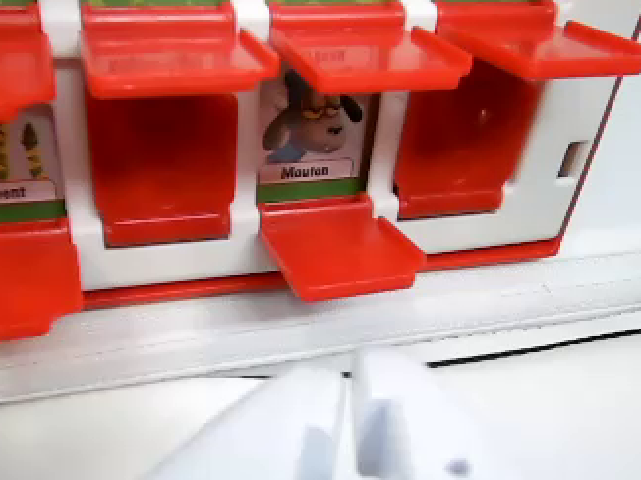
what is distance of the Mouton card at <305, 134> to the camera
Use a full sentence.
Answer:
In this image, the depth of the Mouton card at <305, 134> is roughly 144 millimeters.
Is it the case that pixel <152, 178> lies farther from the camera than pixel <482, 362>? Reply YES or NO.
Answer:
NO
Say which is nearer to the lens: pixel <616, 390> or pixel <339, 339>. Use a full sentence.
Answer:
Checking pixel <616, 390> against pixel <339, 339>, the one with less depth is pixel <339, 339>.
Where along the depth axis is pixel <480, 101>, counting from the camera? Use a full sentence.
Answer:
The camera is separated from pixel <480, 101> by 147 millimeters.
